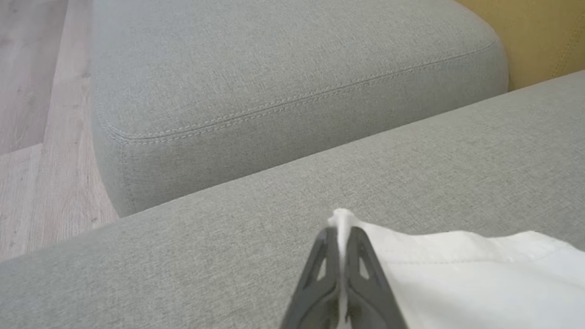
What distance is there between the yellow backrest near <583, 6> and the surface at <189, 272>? Around 546mm.
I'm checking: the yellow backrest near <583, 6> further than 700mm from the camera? No.
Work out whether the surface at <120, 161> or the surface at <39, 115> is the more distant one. The surface at <39, 115>.
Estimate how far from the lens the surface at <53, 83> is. Around 1167mm.
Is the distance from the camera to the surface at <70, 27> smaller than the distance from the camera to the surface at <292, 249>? No.
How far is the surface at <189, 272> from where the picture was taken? Around 182mm.
